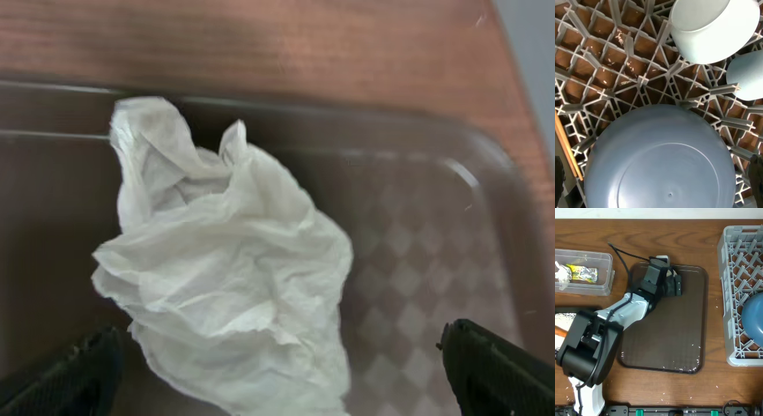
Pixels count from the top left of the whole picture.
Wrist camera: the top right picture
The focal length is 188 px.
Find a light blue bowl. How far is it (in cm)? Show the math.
Position in the image: (714, 29)
Opposite edges: (670, 32), (753, 32)
Size in pixels = 753 - 670 = 83 px
True size ≈ 10.1 cm
Depth = focal length · true size / size in pixels = 188 · 10.1 / 83 = 22.9 cm
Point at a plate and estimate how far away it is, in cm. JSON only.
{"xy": [659, 162], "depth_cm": 20.5}
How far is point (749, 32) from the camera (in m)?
0.22
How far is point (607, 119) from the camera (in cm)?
30.1
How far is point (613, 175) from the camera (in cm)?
20.1
